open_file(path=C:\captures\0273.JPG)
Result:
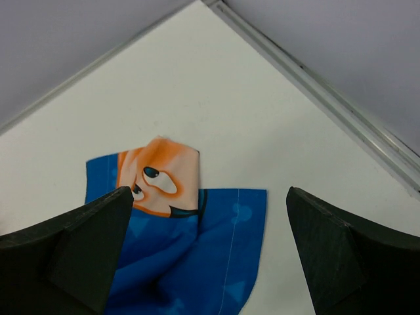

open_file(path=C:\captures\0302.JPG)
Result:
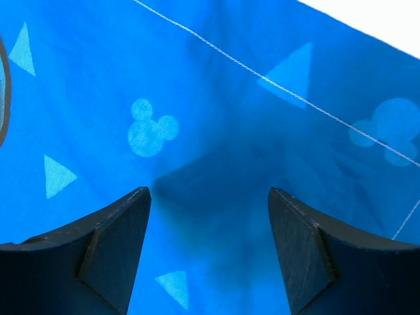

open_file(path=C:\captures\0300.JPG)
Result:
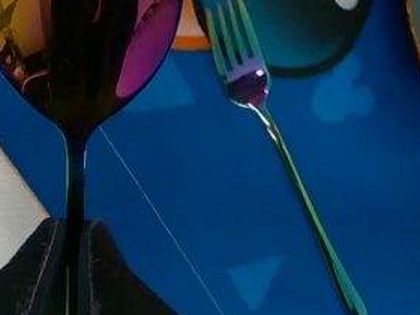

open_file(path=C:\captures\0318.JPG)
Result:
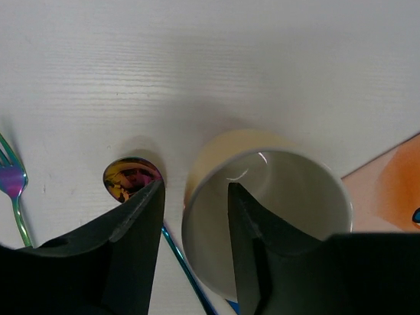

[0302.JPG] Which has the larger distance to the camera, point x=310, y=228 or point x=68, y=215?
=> point x=68, y=215
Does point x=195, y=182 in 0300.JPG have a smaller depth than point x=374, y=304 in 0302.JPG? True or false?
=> false
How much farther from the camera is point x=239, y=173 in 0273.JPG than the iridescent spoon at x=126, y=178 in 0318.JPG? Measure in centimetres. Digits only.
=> 21.5
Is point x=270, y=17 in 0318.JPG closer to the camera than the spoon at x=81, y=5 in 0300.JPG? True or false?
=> false
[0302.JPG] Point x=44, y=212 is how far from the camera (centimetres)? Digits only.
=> 19.4
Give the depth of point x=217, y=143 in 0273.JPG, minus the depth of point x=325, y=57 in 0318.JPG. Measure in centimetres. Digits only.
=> 22.8
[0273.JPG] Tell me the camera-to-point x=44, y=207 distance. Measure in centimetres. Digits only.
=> 48.7
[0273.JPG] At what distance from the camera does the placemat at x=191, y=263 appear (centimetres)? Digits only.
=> 37.2
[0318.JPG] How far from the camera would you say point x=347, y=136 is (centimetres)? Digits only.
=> 23.2
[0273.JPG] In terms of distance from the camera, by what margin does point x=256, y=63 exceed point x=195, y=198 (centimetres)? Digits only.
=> 8.8
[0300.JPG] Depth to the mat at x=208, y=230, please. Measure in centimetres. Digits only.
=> 30.7
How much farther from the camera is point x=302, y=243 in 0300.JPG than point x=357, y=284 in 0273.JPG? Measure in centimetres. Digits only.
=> 25.3
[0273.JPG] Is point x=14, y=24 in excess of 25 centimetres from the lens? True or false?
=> true
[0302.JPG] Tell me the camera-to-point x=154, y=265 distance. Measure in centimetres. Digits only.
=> 17.6
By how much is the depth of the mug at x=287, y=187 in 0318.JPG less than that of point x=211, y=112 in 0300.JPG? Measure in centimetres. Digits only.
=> 8.6
